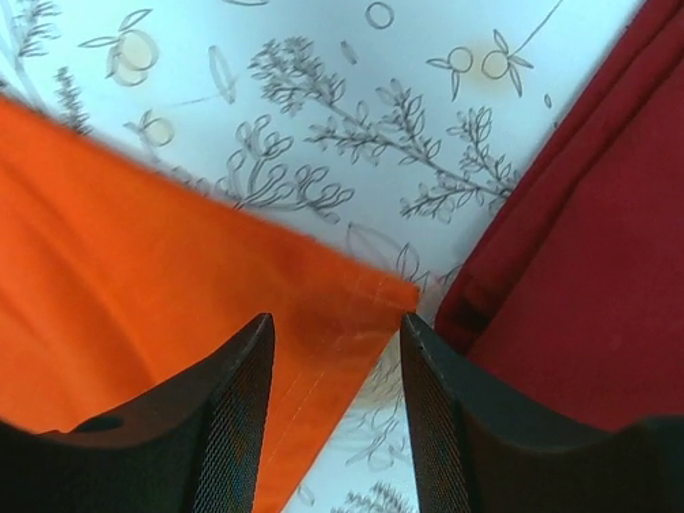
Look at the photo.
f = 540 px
the orange cloth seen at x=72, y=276 offset from fingertips along pointing direction (centimetres): 1.2
the fabric seen at x=613, y=293 camera distance (centimetres): 13.4
the fabric seen at x=613, y=293 lateral side relative to the gripper: right
